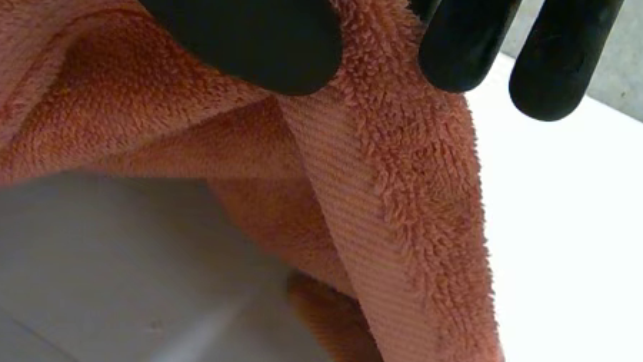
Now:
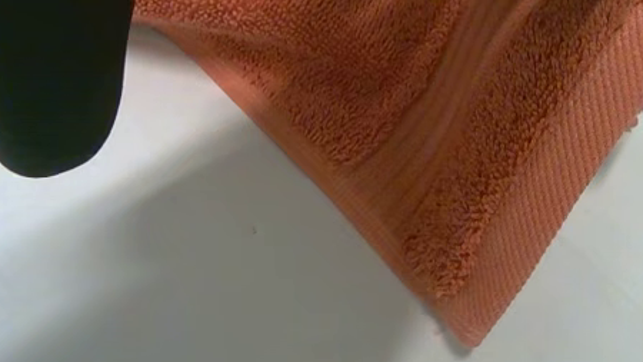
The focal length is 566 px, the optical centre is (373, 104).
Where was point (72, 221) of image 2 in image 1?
out of view
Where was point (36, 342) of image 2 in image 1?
out of view
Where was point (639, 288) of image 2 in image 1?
out of view
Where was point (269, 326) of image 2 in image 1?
out of view
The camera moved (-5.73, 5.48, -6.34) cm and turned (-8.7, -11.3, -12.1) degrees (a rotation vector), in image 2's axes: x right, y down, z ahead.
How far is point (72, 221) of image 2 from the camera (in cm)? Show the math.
Same point in image 1: out of view, so can't triangulate
Depth by eye ≈ 14.9 cm
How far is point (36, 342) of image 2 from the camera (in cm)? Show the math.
Same point in image 1: out of view, so can't triangulate
Depth by eye ≈ 13.1 cm
